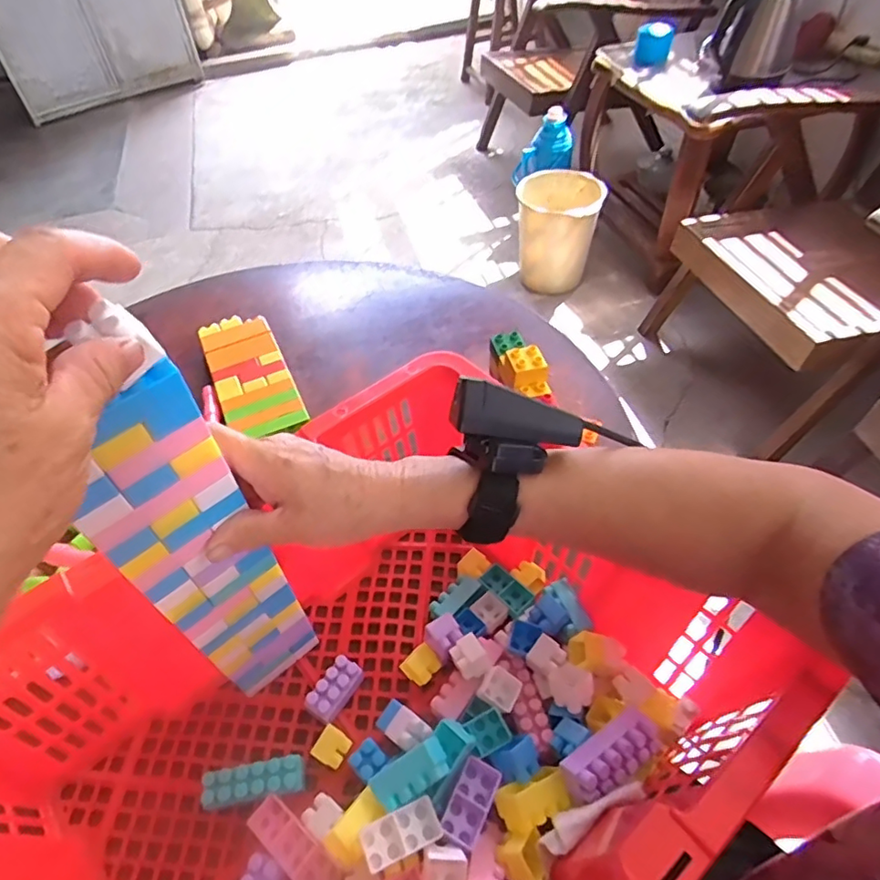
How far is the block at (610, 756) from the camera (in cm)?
38.2
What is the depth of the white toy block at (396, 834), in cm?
35.1
